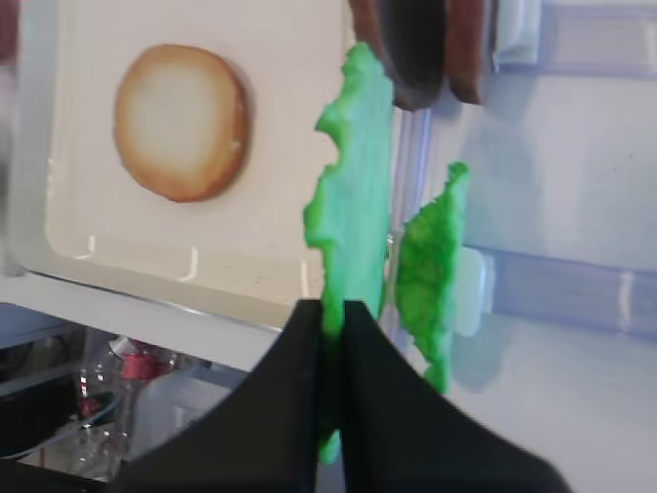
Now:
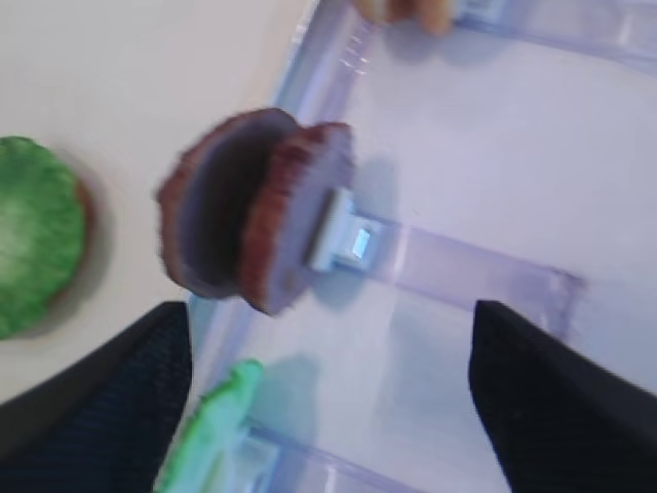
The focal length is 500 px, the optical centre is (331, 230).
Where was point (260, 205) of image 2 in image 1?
out of view
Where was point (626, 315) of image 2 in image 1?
out of view
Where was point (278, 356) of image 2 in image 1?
hidden
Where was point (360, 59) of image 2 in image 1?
out of view
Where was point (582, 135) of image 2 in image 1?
out of view
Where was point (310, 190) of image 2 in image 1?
out of view
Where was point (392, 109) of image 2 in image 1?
out of view
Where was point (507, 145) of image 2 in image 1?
out of view
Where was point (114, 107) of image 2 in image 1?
out of view
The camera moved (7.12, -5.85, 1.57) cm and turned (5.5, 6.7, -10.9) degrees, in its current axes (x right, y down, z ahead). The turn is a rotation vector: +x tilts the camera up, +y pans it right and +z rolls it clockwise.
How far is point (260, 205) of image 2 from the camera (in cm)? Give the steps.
Same point in image 1: out of view, so can't triangulate
Depth ≈ 17.7 cm
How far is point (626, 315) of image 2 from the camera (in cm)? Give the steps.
Same point in image 1: out of view, so can't triangulate
Depth ≈ 23.3 cm
